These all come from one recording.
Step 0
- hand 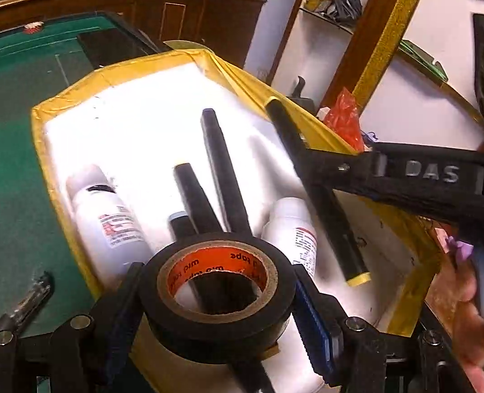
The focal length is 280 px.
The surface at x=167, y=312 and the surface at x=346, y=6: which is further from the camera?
The surface at x=346, y=6 is further.
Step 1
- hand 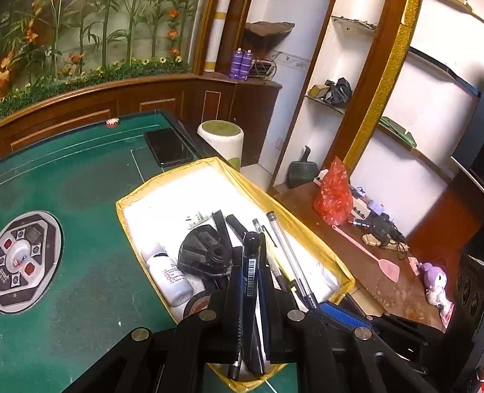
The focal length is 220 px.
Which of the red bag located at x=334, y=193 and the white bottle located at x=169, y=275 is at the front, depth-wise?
Going with the white bottle.
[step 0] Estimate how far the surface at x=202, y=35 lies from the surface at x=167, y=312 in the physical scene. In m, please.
Roughly 1.436 m.
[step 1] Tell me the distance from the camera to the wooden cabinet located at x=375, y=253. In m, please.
0.886 m or so.
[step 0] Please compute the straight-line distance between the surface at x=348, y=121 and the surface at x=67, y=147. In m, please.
Approximately 0.903 m.
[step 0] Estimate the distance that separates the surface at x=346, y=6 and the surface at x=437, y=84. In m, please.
About 0.474 m, straight-line.
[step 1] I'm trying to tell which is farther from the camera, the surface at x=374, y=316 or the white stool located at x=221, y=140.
Farther: the white stool located at x=221, y=140
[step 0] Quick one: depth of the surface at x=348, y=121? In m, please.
0.893 m from the camera.
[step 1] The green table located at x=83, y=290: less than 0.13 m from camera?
No.
